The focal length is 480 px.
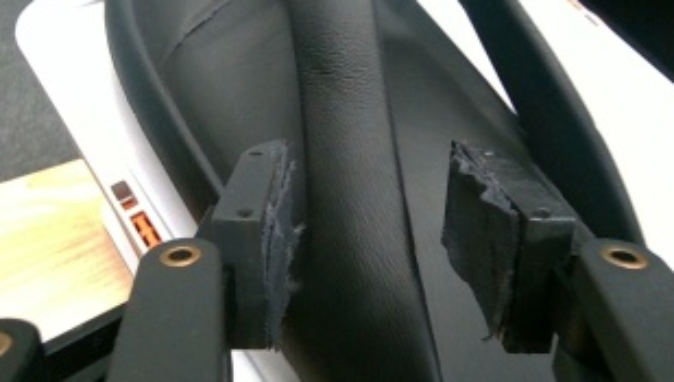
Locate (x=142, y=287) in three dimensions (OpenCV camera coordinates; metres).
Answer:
(-0.027, 0.013, 0.065)

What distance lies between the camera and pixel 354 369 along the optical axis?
0.329ft

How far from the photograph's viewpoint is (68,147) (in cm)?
98.6

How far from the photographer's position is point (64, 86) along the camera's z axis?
0.502ft

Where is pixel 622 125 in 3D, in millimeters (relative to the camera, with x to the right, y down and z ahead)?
(130, -30, 217)

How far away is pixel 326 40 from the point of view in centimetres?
11.5

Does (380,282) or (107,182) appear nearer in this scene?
(380,282)

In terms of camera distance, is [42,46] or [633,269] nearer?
[633,269]

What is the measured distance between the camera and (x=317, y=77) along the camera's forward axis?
0.368 ft

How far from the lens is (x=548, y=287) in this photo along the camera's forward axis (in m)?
0.081

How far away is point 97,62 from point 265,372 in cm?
11.7

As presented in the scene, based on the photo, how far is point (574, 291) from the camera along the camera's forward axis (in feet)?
0.244

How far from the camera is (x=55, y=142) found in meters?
0.983

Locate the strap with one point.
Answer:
[341, 129]

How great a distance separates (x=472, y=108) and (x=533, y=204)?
0.445 ft

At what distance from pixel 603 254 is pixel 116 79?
0.496ft

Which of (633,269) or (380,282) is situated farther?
(380,282)

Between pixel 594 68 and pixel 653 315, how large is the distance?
201mm
